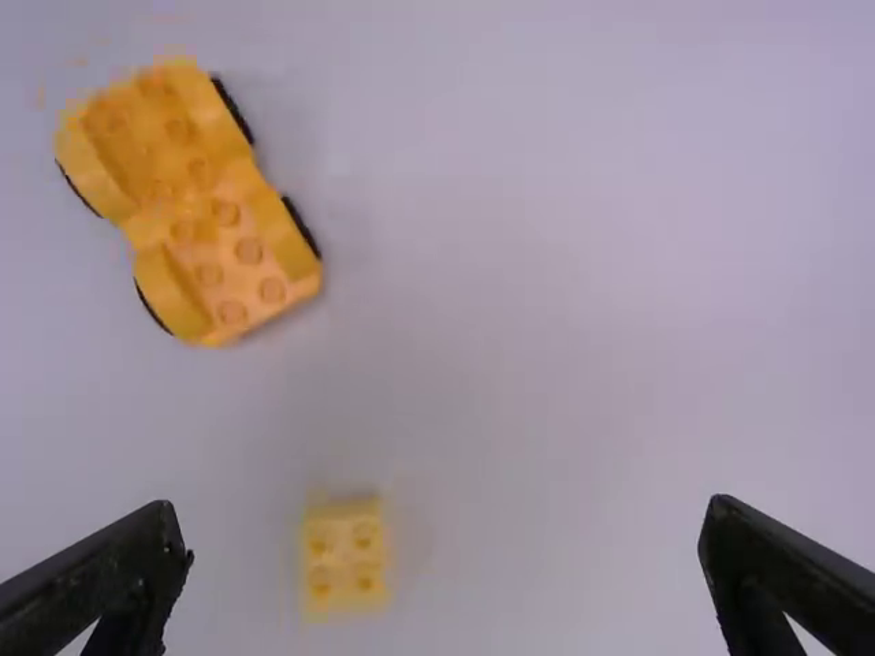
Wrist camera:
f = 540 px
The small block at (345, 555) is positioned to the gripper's left.
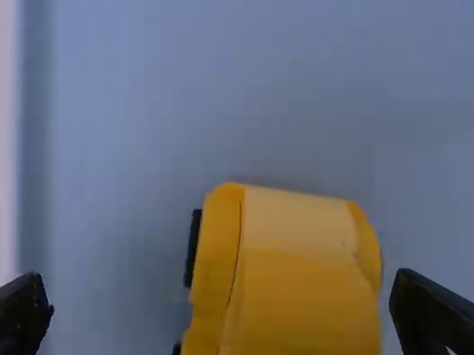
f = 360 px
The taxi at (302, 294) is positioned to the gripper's right.
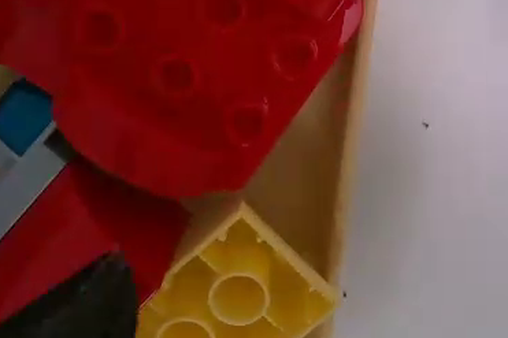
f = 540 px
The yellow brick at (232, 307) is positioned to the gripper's left.
